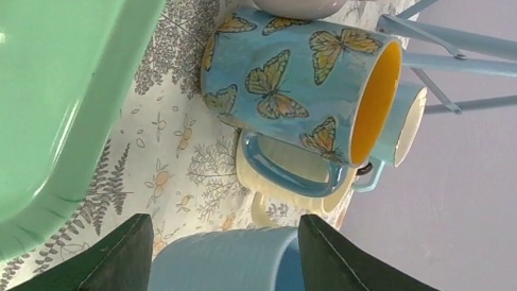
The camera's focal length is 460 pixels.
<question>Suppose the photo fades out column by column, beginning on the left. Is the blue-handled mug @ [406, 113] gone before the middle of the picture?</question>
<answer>no</answer>
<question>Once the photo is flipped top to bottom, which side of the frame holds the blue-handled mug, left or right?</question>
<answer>right</answer>
